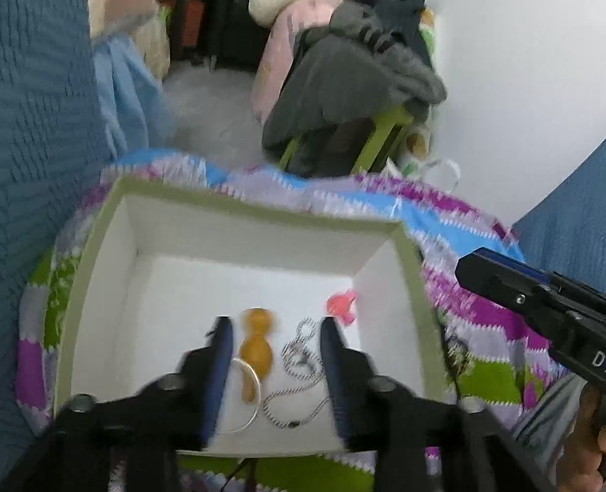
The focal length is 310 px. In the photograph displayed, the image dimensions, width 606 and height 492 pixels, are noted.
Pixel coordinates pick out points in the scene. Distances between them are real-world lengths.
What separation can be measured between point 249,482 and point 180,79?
147.9 centimetres

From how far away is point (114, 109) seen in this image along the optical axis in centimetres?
28.8

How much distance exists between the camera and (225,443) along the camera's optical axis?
20.6 centimetres

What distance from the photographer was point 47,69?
0.413 ft

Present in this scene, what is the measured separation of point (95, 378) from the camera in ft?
0.518

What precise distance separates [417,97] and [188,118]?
32.94 inches

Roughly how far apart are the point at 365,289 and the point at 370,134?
56.4cm

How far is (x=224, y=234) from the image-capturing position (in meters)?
0.255

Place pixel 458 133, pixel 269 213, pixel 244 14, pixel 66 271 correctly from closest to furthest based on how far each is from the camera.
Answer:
pixel 66 271
pixel 269 213
pixel 458 133
pixel 244 14

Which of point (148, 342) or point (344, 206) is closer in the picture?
point (148, 342)

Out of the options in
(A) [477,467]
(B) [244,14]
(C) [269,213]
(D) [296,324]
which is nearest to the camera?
(A) [477,467]

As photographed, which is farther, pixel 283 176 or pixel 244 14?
pixel 244 14

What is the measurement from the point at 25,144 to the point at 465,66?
1018mm

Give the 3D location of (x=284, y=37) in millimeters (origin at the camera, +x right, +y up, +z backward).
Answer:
(-46, 716, -873)

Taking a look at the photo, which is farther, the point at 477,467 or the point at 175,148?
the point at 175,148

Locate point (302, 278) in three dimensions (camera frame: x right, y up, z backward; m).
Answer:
(-0.001, -0.034, -0.321)

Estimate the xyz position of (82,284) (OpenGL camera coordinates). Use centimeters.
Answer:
(-13.2, -2.3, -14.9)

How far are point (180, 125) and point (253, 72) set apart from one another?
65.0 centimetres

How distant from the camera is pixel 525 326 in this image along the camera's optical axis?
0.384 metres

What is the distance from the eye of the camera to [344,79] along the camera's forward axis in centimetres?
65.8

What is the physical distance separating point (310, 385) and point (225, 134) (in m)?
1.004

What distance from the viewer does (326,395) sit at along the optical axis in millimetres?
260

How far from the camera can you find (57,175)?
0.593ft
